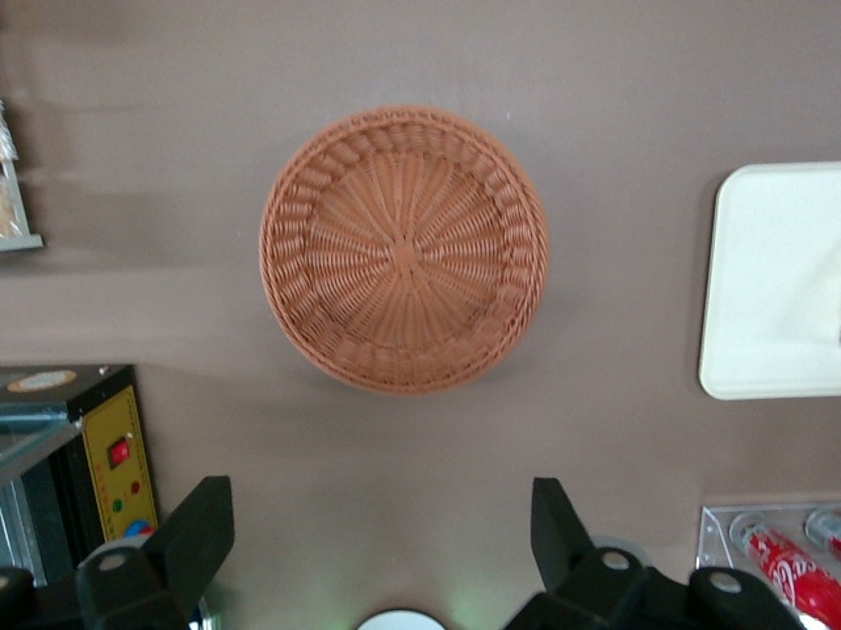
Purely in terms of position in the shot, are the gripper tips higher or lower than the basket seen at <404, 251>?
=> lower
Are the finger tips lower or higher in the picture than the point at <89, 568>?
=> higher
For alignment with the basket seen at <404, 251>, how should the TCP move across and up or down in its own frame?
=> left: 0.7 centimetres and up: 6.3 centimetres
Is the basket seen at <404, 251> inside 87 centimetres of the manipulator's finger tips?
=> yes
